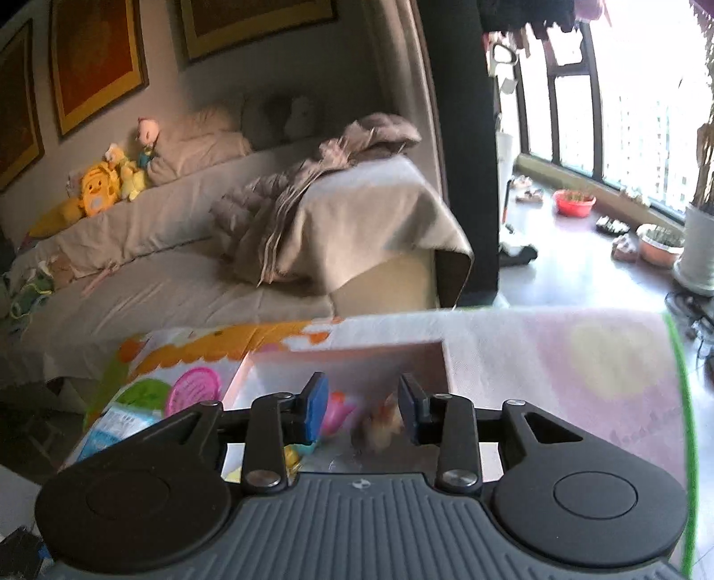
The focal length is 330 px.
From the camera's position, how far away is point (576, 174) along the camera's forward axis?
7.506 ft

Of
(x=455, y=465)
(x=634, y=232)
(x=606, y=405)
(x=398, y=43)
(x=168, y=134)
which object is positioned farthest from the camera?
(x=634, y=232)

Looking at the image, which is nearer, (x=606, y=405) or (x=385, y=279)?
(x=606, y=405)

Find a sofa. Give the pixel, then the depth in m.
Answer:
(179, 249), 1.133 m

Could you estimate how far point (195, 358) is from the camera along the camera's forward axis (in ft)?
1.400

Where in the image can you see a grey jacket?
(256, 210)

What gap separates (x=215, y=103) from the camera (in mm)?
1134

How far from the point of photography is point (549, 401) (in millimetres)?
272

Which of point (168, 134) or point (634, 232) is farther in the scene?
point (634, 232)

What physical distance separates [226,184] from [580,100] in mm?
2845

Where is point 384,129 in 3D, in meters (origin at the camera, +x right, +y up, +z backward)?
(0.057, 0.414, -0.728)

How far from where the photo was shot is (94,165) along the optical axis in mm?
1163

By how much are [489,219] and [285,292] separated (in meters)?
0.831

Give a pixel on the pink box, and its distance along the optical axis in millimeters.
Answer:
[348,357], 306 millimeters

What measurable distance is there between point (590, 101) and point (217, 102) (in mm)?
2738

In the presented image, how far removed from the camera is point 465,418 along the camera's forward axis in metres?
0.083

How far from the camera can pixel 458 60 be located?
2.600 feet

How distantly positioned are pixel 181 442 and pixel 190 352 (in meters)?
0.425

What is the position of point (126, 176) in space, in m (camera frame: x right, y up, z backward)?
(-1.088, 0.580, -1.179)

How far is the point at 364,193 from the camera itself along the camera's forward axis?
594 mm
